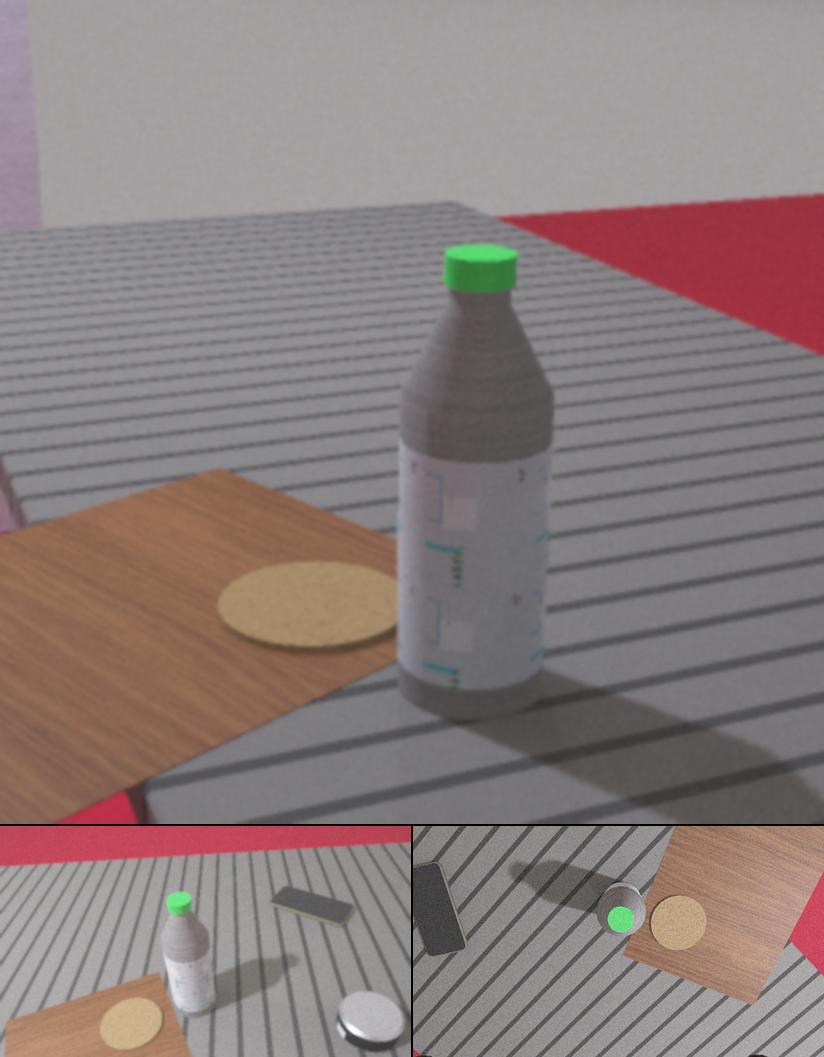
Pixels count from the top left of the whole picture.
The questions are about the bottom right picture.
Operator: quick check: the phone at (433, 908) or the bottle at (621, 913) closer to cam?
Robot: The bottle.
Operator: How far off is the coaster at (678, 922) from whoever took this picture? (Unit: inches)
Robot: About 23.5 in.
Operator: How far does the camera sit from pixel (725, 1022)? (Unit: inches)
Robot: About 25.3 in.
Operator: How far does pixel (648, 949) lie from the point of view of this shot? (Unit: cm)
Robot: About 61.3 cm.
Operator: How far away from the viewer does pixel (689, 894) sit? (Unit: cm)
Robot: About 59.1 cm.
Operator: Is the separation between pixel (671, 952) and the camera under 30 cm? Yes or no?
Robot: No.
